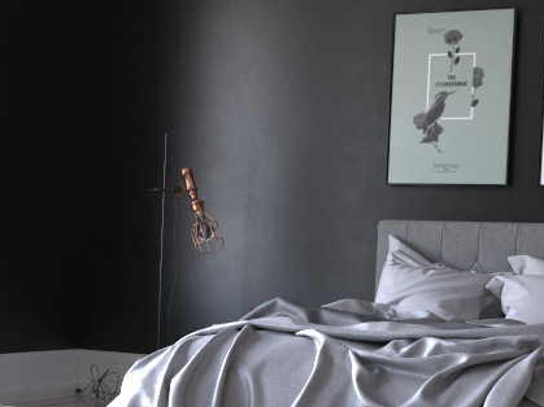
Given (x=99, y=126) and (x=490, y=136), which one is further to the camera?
(x=99, y=126)

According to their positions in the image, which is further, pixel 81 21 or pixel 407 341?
pixel 81 21

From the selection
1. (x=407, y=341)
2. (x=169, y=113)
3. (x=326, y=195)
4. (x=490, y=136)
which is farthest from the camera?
(x=169, y=113)

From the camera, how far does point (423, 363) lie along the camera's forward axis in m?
4.29

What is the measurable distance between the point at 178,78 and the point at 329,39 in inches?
44.9

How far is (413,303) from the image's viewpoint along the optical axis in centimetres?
635

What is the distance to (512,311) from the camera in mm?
6123

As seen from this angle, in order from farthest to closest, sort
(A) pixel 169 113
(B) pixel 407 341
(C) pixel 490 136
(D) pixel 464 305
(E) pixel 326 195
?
(A) pixel 169 113
(E) pixel 326 195
(C) pixel 490 136
(D) pixel 464 305
(B) pixel 407 341

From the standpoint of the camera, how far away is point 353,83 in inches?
294

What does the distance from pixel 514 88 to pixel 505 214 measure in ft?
2.49

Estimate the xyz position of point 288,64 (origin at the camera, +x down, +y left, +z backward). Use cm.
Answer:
(-91, -11, -769)

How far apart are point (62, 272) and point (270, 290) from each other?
1.54 meters

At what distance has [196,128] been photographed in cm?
797

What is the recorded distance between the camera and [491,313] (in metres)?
6.64

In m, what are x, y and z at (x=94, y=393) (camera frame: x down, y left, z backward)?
(1.35, 1.26, -8.14)

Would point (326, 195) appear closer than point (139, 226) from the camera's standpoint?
Yes

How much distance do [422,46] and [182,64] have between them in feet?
5.75

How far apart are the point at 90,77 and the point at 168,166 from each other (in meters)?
0.92

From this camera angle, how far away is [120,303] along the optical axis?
8.14m

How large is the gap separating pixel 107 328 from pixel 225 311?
962 mm

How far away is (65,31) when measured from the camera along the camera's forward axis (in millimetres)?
8172

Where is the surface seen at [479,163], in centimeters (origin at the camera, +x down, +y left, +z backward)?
(-24, -126, -700)

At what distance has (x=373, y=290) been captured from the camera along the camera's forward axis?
7.29 meters
